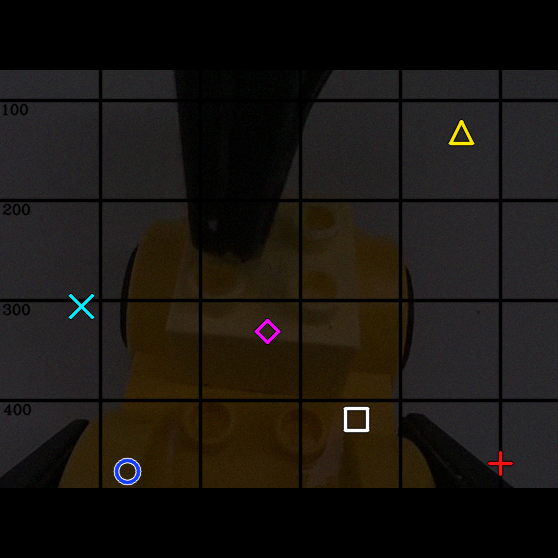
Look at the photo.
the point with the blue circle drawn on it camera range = 71 millimeters.
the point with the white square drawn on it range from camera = 89 millimeters.
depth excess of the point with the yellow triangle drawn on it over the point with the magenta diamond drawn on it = 105 millimeters.
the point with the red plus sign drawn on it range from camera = 105 millimeters.
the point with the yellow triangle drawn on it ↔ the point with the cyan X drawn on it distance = 150 millimeters.
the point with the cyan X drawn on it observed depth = 121 millimeters.
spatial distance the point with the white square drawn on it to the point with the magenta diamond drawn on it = 26 millimeters.
